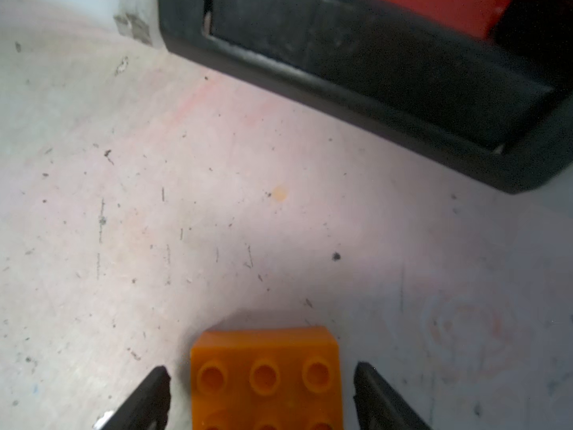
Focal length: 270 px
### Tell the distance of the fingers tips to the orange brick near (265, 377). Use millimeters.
11 mm

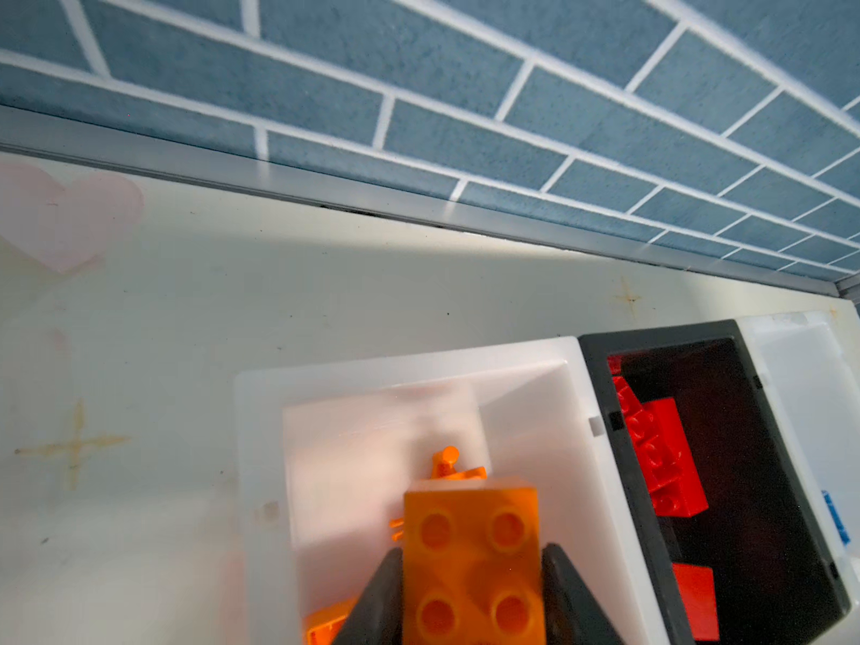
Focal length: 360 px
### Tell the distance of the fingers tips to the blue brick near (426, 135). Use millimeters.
210 mm

